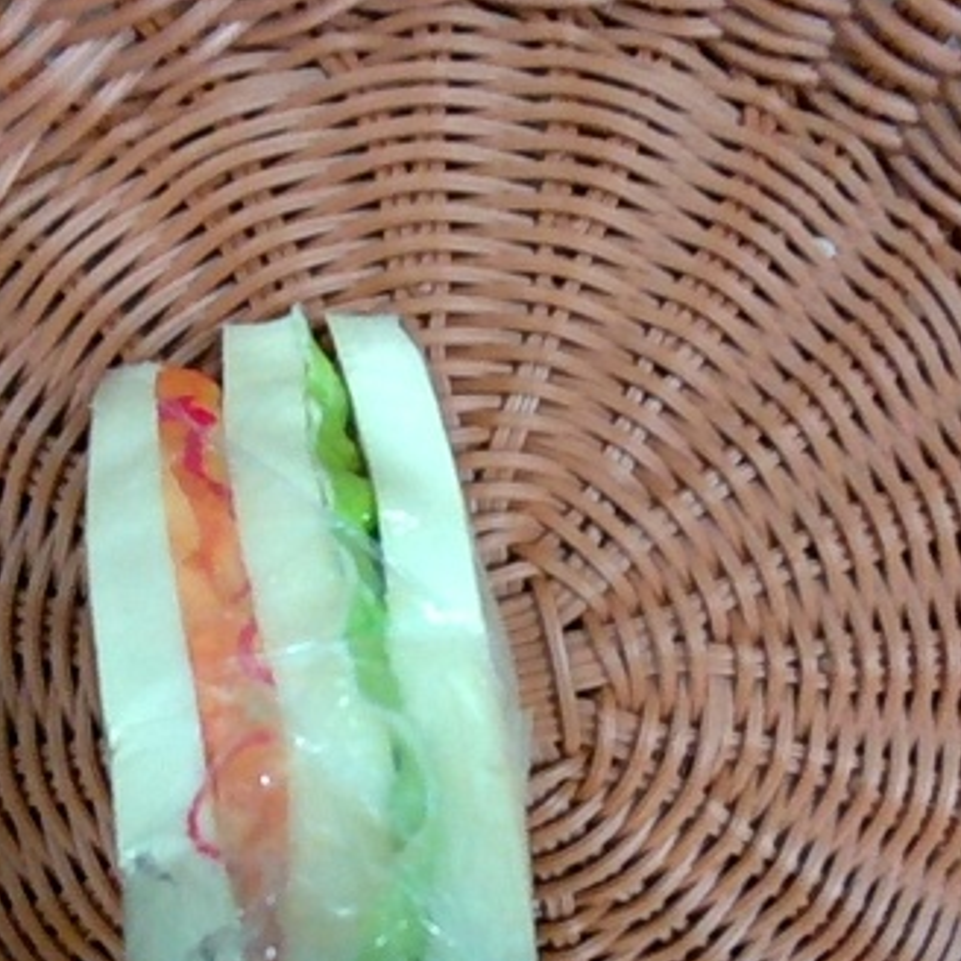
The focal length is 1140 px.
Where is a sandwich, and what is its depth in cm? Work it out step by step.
Position in the image: (306, 818)
Opposite edges: (115, 824), (523, 783)
Apparent size = √((523 - 115)² + (824 - 783)²) = 410 px
Physical size ≈ 4.8 cm
Depth = focal length × physical size / apparent size = 1140 × 4.8 / 410 = 13.3 cm
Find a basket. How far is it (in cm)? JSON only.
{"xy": [889, 467], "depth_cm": 18.7}
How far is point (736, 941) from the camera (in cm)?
19.5
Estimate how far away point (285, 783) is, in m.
0.127
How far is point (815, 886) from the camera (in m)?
0.193
